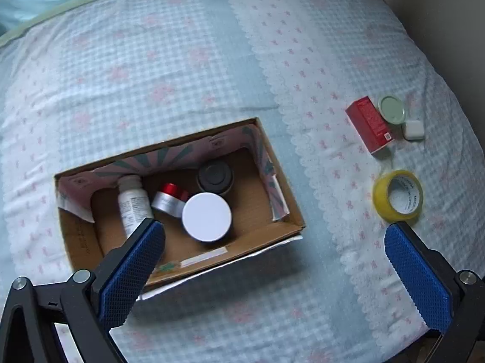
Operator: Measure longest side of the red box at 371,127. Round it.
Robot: 0.10 m
